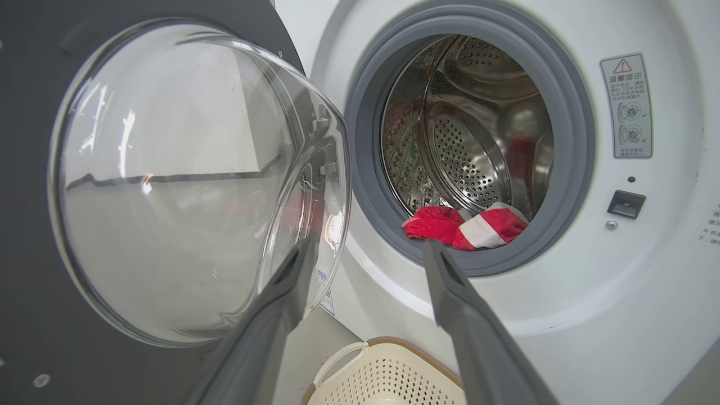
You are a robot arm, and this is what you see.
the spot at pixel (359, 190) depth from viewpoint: 48.3cm
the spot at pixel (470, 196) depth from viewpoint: 73.8cm
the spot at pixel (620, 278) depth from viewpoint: 25.1cm
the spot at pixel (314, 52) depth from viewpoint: 41.5cm
